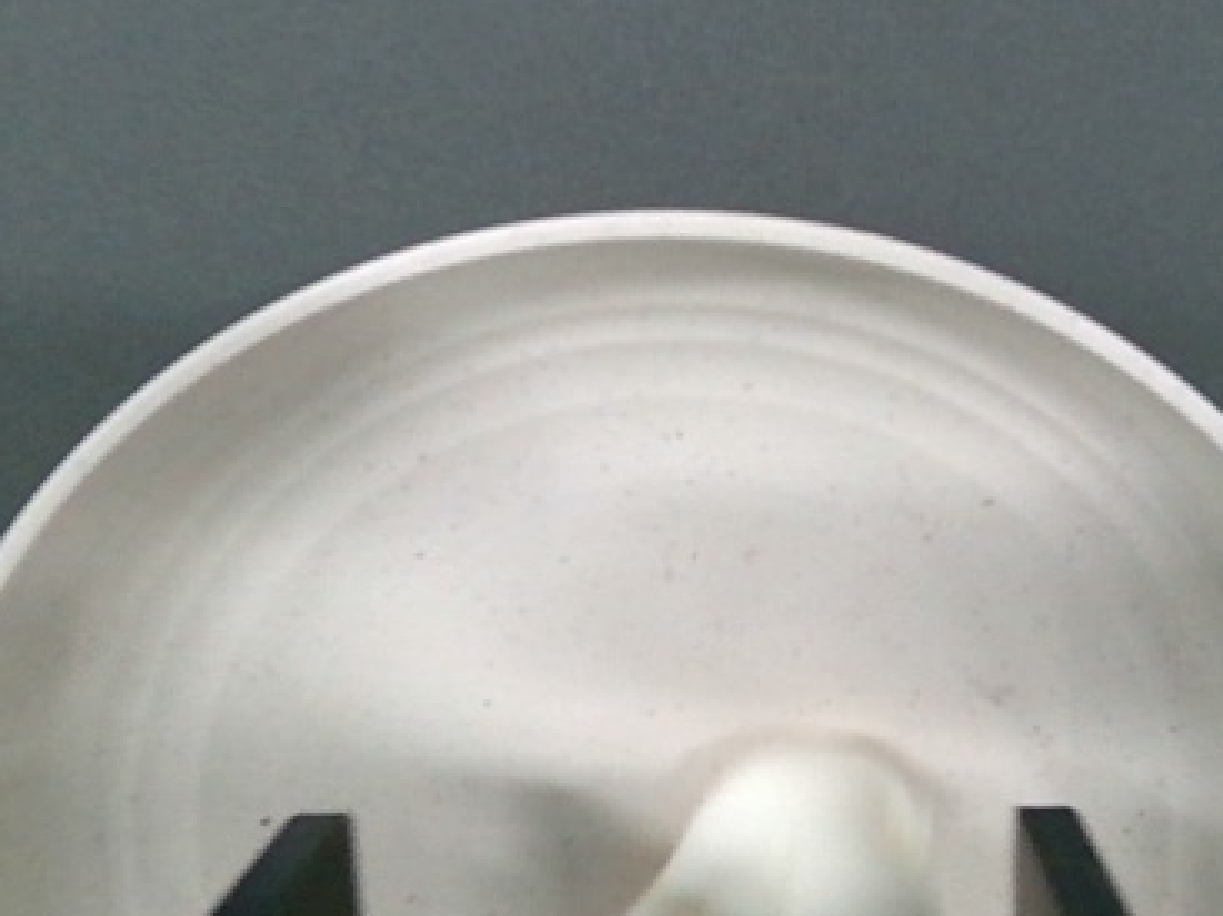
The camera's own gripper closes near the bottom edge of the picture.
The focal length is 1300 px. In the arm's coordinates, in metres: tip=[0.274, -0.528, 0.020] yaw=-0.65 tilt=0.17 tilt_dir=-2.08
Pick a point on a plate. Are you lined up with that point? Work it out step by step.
Plate: at (534, 521)
Where the gripper would land: (692, 851)
Gap right in the image ≈ -0.020 m
Gap up in the image ≈ 0.045 m
Image right, in the arm's axes = (cos(yaw), sin(yaw)) = (cos(-0.65), sin(-0.65)) = (0.796, -0.605)
Image up, in the arm's axes = (-sin(yaw), cos(yaw)) = (0.605, 0.796)
Move = gap right * image right + gap up * image up = -0.020 * (0.796, -0.605) + 0.045 * (0.605, 0.796) = (0.011, 0.048) m
Goal = tip + move = (0.274, -0.528) + (0.011, 0.048) = (0.285, -0.480) m
Length of the move = sqrt(0.011^2 + 0.048^2) = 0.049 m
Lined up (within 0.02 m)? 0.049 >= 0.02, so no
